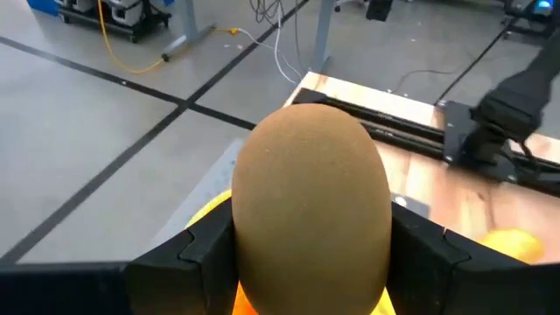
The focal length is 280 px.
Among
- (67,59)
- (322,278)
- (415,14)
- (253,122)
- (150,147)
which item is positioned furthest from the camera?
(415,14)

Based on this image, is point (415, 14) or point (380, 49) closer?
point (380, 49)

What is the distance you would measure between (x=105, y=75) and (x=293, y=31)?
1727mm

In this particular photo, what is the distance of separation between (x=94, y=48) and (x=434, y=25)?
3.415 metres

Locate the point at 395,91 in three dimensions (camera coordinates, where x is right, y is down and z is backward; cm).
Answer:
(88.8, -53.6, -220.8)

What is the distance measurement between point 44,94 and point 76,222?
3.858ft

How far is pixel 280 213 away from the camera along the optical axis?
0.219ft

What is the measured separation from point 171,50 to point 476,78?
258.8cm

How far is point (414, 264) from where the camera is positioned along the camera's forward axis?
7.3 centimetres

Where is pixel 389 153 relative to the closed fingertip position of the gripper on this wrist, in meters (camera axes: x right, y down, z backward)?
(0.201, -0.032, -0.445)

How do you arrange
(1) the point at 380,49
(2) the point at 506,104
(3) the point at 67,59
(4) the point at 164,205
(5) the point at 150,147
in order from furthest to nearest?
(1) the point at 380,49, (3) the point at 67,59, (5) the point at 150,147, (4) the point at 164,205, (2) the point at 506,104

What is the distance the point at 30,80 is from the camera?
2.026 metres

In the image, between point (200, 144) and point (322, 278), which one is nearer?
point (322, 278)

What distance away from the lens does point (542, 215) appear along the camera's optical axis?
474 mm

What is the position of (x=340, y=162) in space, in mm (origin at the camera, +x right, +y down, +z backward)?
(14, 1, -68)

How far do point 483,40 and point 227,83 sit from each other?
2.709 metres

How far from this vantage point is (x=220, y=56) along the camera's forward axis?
2.421m

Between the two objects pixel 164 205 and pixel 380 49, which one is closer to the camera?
pixel 164 205

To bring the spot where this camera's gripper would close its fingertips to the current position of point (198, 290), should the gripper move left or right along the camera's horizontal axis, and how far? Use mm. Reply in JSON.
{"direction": "left", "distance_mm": 28}

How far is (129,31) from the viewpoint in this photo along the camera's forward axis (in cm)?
239.3

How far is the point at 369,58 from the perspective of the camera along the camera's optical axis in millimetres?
2533

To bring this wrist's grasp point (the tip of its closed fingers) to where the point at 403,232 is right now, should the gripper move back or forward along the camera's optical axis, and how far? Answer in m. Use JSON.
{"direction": "back", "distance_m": 0.032}

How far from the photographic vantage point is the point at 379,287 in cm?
7.5

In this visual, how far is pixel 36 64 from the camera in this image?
217.1 centimetres

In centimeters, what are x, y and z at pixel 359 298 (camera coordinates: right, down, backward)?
(1.8, 3.3, -6.6)

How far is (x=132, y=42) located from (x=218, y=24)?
81.9 centimetres

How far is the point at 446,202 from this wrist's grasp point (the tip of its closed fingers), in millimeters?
463
